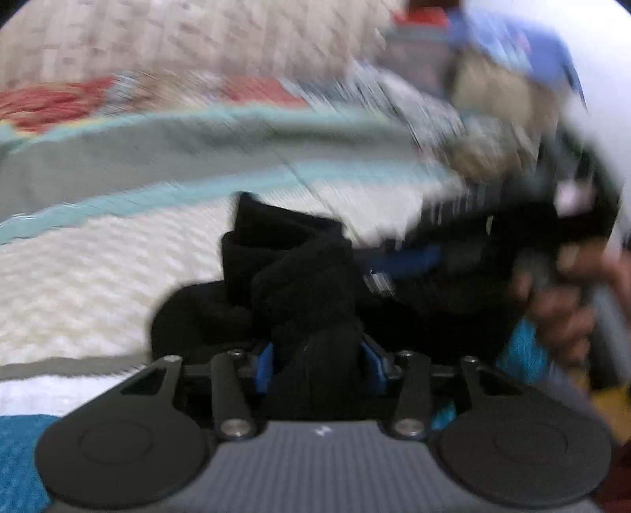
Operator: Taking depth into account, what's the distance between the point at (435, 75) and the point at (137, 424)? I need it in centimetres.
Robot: 138.2
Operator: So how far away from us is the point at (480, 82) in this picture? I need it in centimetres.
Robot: 76.3
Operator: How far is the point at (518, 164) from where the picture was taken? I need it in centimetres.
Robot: 55.0
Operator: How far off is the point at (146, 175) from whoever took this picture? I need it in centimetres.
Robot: 46.7
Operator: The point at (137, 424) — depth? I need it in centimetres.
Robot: 5.3
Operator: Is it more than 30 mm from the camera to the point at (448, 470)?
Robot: yes
